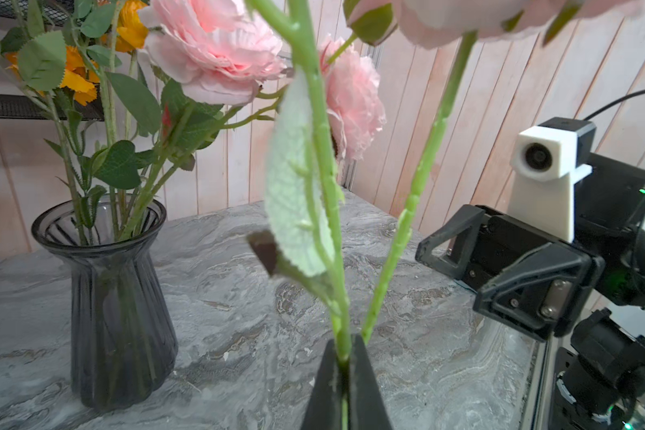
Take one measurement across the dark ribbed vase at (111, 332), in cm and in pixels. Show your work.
Actual size: about 20.8 cm
Edges: (97, 210), (120, 408)
Size in pixels = sqrt((120 - 97)^2 + (408 - 210)^2) = 199 px
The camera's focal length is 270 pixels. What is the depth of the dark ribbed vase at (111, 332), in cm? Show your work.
Distance from the camera = focal length * actual size / size in pixels = 270 * 20.8 / 199 = 28.2 cm
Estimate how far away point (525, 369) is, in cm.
46.2
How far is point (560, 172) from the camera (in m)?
0.181
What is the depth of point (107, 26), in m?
0.274
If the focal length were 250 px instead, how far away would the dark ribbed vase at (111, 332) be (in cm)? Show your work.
Distance from the camera = focal length * actual size / size in pixels = 250 * 20.8 / 199 = 26.1 cm
